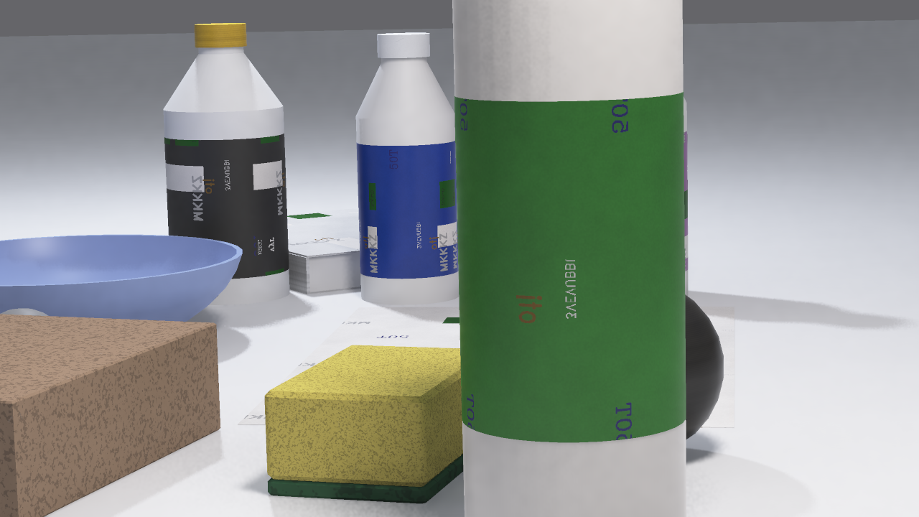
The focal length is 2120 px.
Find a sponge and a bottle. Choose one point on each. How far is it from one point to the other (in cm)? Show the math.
Sponge: pixel (367, 426), depth ≈ 76.6 cm
Bottle: pixel (230, 164), depth ≈ 120.2 cm
Gap in the image plane ≈ 15.0 cm
Depth gap = 120.2 - 76.6 = 43.6 cm
Straight-line distance = √(gap in the image plane² + depth gap²) = √(15.0² + 43.6²) = 46.1 cm
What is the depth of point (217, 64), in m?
1.211
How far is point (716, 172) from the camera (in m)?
1.858
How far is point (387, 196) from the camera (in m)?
1.192
